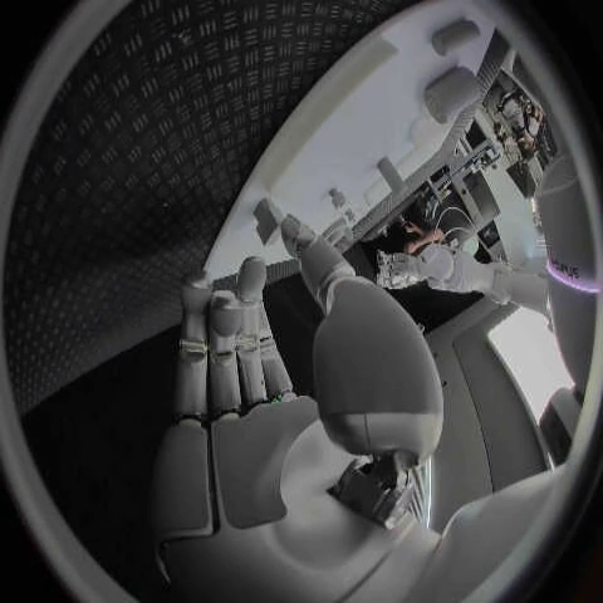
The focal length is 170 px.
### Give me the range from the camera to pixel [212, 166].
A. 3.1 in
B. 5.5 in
A

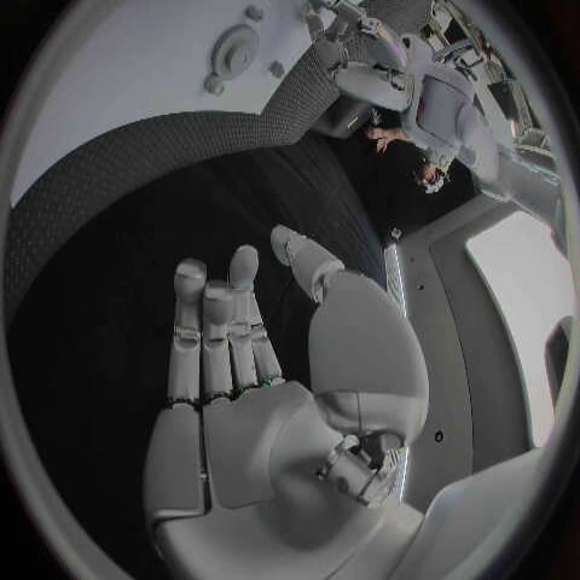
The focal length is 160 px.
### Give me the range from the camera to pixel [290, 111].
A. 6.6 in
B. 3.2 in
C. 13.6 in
C

